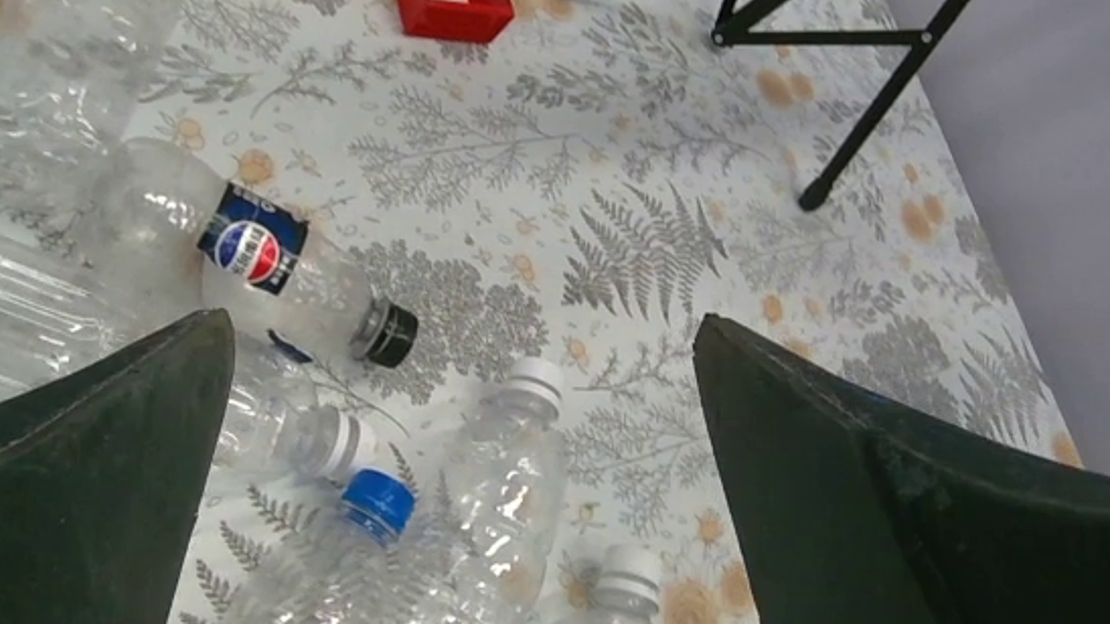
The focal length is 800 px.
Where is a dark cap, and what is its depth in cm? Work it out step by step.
Position in the image: (395, 339)
Opposite edges: (381, 364), (407, 311)
Apparent span = √((407 − 381)² + (364 − 311)²) = 59 px
True span ≈ 2.8 cm
Distance = focal length × true span ÷ apparent span = 800 × 2.8 ÷ 59 = 38.0 cm
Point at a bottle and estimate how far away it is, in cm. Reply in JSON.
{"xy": [71, 55], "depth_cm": 38.9}
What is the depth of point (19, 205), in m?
0.35
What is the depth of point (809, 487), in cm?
10.0
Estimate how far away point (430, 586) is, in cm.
35.7
